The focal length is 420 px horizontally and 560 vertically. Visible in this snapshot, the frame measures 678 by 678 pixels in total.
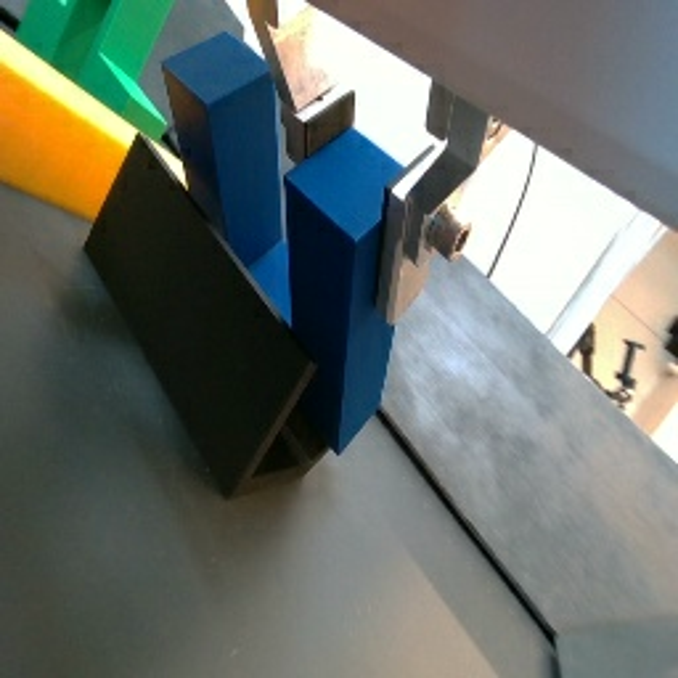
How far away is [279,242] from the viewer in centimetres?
20.3

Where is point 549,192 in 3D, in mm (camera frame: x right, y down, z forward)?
(279, -144, 526)

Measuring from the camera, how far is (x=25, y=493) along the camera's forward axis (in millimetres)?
96

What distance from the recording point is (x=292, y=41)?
4.58 inches

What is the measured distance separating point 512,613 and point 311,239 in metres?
0.262

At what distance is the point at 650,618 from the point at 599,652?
81mm

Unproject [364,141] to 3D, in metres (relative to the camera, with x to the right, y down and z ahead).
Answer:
(0.011, -0.048, 0.133)

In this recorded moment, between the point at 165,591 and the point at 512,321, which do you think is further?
the point at 512,321

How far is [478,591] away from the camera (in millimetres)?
262

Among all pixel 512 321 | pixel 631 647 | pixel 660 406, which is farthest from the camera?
pixel 660 406

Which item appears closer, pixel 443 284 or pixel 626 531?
pixel 626 531

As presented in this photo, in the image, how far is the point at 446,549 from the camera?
10.70 inches

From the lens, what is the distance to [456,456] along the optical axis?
0.354m

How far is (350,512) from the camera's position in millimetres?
209

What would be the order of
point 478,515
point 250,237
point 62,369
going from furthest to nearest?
point 478,515, point 250,237, point 62,369

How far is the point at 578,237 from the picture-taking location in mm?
489

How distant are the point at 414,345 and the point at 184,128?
29.0cm

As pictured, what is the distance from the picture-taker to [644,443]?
38.7 cm

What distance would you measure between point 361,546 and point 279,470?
0.053m

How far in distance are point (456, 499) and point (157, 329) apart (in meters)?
0.262

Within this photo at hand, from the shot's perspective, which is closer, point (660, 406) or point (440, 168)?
point (440, 168)

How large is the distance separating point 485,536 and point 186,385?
0.868ft

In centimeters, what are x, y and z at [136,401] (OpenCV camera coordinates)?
(-7.0, 1.6, 14.8)
